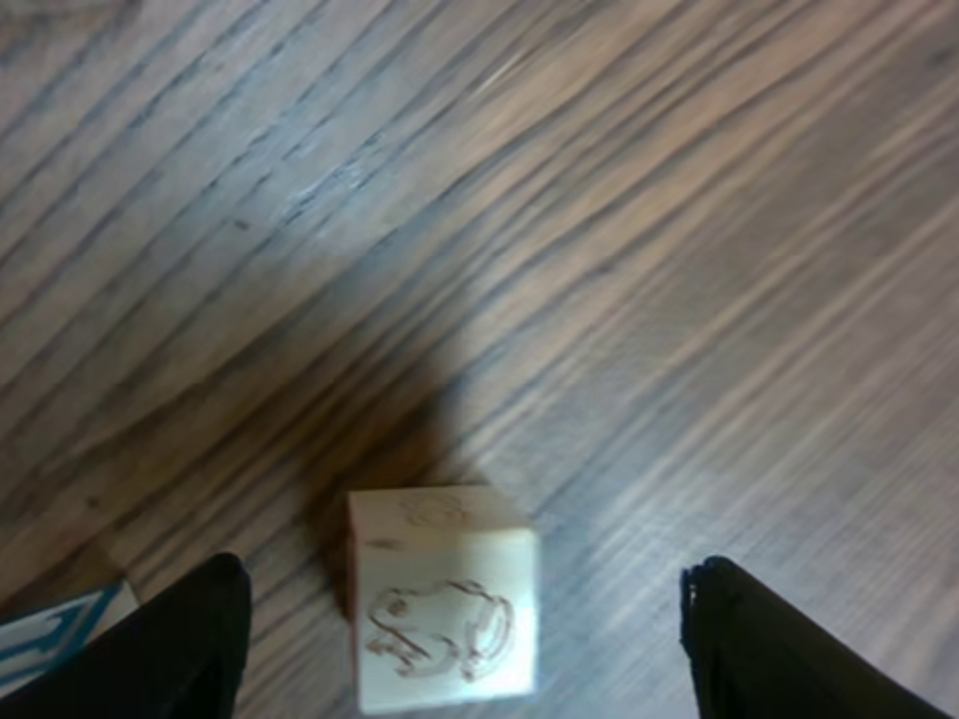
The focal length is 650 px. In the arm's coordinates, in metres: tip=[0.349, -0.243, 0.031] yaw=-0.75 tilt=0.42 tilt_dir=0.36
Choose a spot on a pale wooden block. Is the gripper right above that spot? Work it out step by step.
Pale wooden block: pixel (444, 620)
Where the gripper would land: (445, 561)
Error right in the picture ≈ 0.000 m
Error up in the picture ≈ -0.011 m
Picture right, in the arm's axes = (cos(yaw), sin(yaw)) = (cos(-0.75), sin(-0.75)) = (0.732, -0.682)
Picture up, in the arm's axes = (-sin(yaw), cos(yaw)) = (0.682, 0.732)
Move = error right · picture right + error up · picture up = 0.000 · (0.732, -0.682) + (-0.011) · (0.682, 0.732) = (-0.008, -0.008) m
New position = tip + move = (0.349, -0.243) + (-0.008, -0.008) = (0.341, -0.251) m
Length of the move = √((-0.008)² + (-0.008)²) = 0.011 m
Lined up (within 0.02 m)? 0.011 < 0.02, so yes
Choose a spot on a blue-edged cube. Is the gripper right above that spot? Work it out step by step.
Blue-edged cube: pixel (2, 650)
Where the gripper would land: (445, 561)
Error right in the picture ≈ -0.073 m
Error up in the picture ≈ -0.019 m
Picture right, in the arm's axes = (cos(yaw), sin(yaw)) = (cos(-0.75), sin(-0.75)) = (0.732, -0.682)
Picture up, in the arm's axes = (-sin(yaw), cos(yaw)) = (0.682, 0.732)
Move = error right · picture right + error up · picture up = -0.073 · (0.732, -0.682) + (-0.019) · (0.682, 0.732) = (-0.066, 0.036) m
New position = tip + move = (0.349, -0.243) + (-0.066, 0.036) = (0.283, -0.207) m
Length of the move = √((-0.066)² + 0.036²) = 0.075 m
Lined up (within 0.02 m)? 0.075 ≥ 0.02, so no
